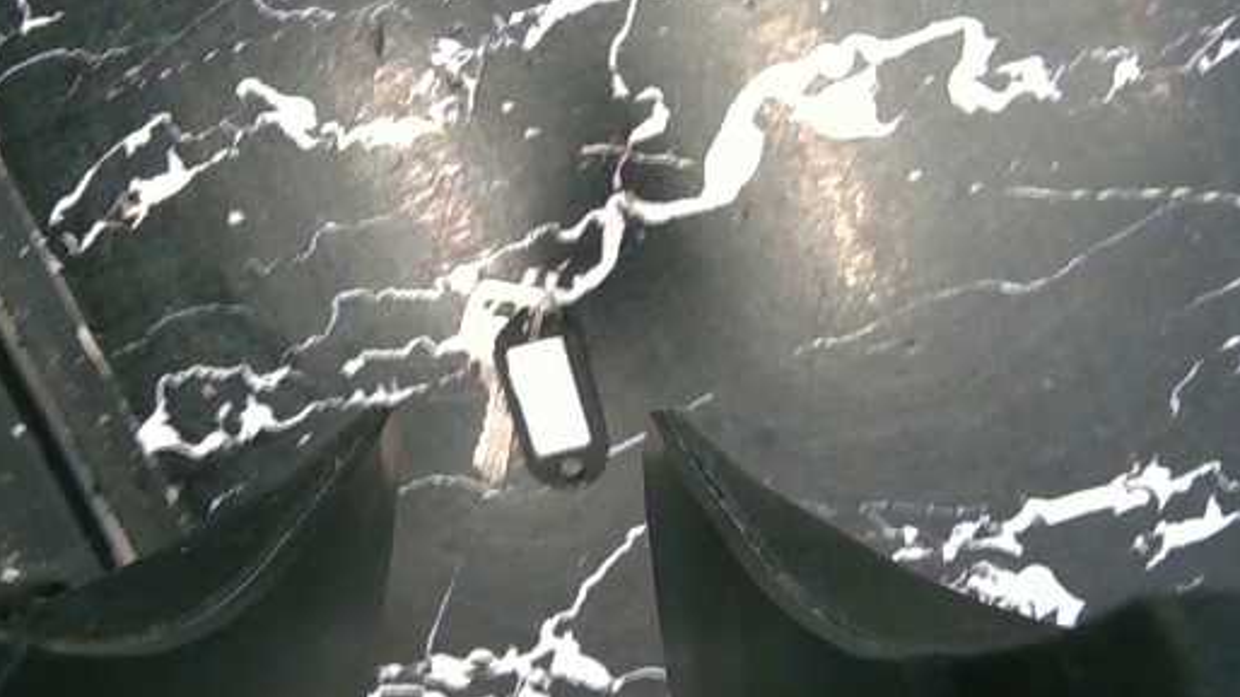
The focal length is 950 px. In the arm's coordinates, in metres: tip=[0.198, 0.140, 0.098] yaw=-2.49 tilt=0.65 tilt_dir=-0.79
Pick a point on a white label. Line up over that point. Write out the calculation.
White label: at (541, 375)
Going straight down, the gripper lands at: (558, 308)
Offset right in the picture ≈ -0.004 m
Offset up in the picture ≈ -0.016 m
Picture right, in the arm's axes = (cos(yaw), sin(yaw)) = (cos(-2.49), sin(-2.49)) = (-0.795, -0.606)
Picture up, in the arm's axes = (-sin(yaw), cos(yaw)) = (0.606, -0.795)
Move = offset right * picture right + offset up * picture up = -0.004 * (-0.795, -0.606) + (-0.016) * (0.606, -0.795) = (-0.007, 0.015) m
New position = tip + move = (0.198, 0.140) + (-0.007, 0.015) = (0.191, 0.155) m
Length of the move = sqrt((-0.007)^2 + 0.015^2) = 0.017 m
Lined up already (within 0.02 m)? 0.017 < 0.02, so yes
